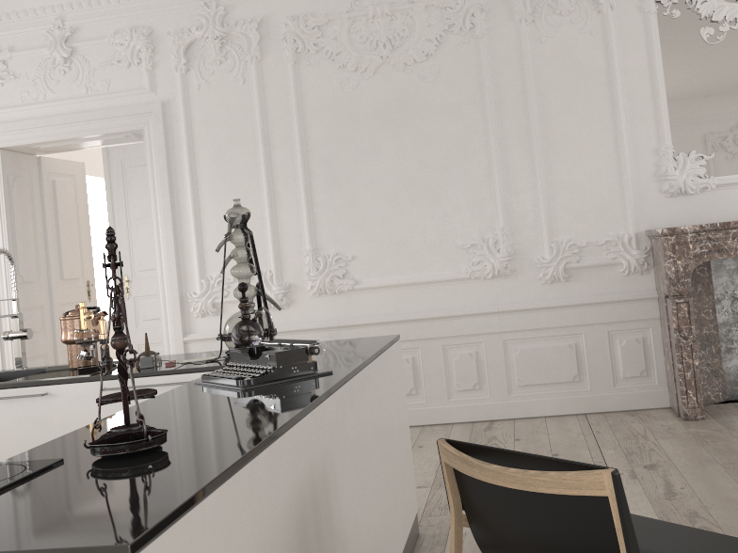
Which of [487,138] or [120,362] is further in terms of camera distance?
[487,138]

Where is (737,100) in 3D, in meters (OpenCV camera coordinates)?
(2.55, -1.22, 5.63)

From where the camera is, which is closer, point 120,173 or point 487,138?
point 487,138

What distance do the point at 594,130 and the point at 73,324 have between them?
12.4ft

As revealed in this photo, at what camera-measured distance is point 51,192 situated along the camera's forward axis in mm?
7286

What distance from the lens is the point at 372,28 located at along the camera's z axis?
6045 mm

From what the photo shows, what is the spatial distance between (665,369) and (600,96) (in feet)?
6.43

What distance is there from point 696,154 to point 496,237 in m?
1.49

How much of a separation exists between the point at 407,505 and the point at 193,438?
1.83m

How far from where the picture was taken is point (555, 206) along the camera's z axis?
5866 millimetres

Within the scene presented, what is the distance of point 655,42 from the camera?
223 inches

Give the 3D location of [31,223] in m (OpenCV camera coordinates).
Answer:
(-2.81, -0.45, 6.99)

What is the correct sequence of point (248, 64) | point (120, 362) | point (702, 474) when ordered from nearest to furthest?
point (120, 362), point (702, 474), point (248, 64)

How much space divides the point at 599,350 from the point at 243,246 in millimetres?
3286

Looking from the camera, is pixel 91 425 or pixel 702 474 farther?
pixel 702 474

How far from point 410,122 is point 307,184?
89cm

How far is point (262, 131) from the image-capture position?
6187 millimetres

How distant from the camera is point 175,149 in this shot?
6.34m

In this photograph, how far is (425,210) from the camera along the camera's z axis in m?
6.03

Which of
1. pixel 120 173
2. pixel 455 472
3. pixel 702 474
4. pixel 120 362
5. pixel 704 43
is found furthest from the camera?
pixel 120 173

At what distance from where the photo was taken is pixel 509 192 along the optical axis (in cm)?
592

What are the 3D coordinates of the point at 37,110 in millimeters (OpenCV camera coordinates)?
(-2600, -1304, 6517)

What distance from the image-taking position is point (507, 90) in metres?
5.89
